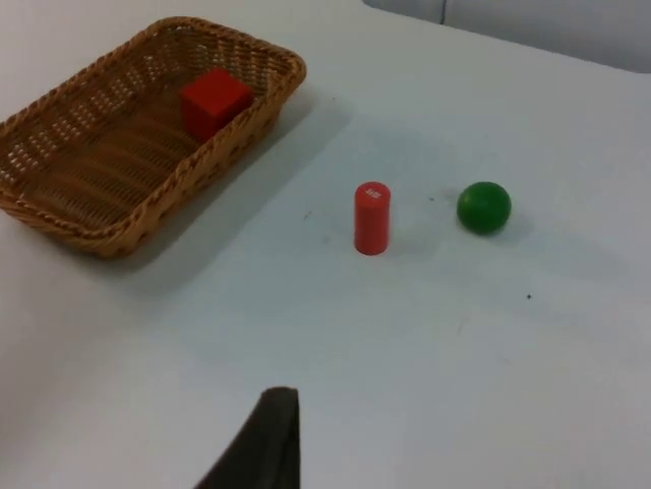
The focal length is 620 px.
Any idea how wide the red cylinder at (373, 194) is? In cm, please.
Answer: ~2.7 centimetres
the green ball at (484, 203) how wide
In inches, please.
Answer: ~1.7 inches
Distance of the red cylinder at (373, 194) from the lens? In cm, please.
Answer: ~48.3 centimetres
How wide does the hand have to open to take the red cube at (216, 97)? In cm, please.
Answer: ~6.7 centimetres
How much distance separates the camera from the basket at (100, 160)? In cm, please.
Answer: ~59.9 centimetres
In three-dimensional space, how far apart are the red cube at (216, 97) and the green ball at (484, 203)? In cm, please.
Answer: ~26.0 centimetres
